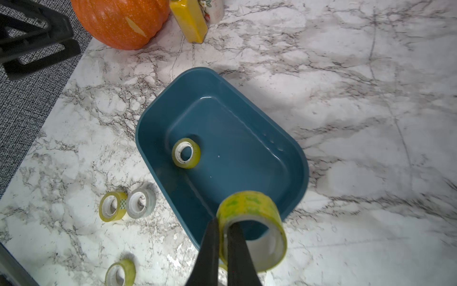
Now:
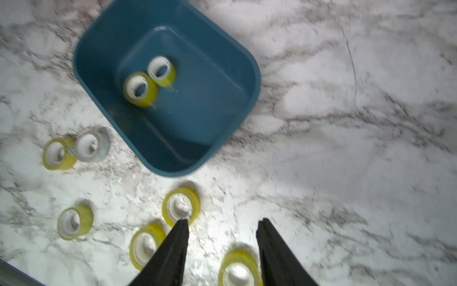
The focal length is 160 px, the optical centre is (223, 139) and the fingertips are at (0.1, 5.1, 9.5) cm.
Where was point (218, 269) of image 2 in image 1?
out of view
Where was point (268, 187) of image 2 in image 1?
[313, 273]
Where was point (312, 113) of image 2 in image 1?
[361, 194]
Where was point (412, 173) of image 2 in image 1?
out of view
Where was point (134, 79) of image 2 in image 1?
[182, 144]
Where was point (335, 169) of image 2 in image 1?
[393, 265]
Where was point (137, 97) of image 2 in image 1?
[184, 161]
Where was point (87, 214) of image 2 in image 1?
[131, 270]
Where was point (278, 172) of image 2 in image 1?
[325, 257]
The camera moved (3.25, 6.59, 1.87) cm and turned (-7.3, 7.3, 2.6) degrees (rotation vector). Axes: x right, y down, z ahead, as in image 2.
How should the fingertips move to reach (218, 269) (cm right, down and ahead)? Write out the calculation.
Match in image 1: out of view, so can't triangulate
Depth by eye ≈ 20.7 cm
Right of the camera ≈ -0.6 cm
Down from the camera ≈ 15.7 cm
Offset = (right, down, depth) − fingertips = (-0.6, 15.7, 20.7) − (0.1, 5.1, 9.5) = (-0.7, 10.6, 11.2) cm
Between the fingers? no
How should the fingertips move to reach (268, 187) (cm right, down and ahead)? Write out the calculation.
Match in image 1: (313, 273)
Lens distortion: small, but non-square pixels can throw off triangulation
Depth by eye ≈ 21.6 cm
Right of the camera ≈ 6.0 cm
Down from the camera ≈ 6.0 cm
Offset = (right, down, depth) − fingertips = (6.0, 6.0, 21.6) − (0.1, 5.1, 9.5) = (5.9, 0.9, 12.1) cm
Between the fingers? no
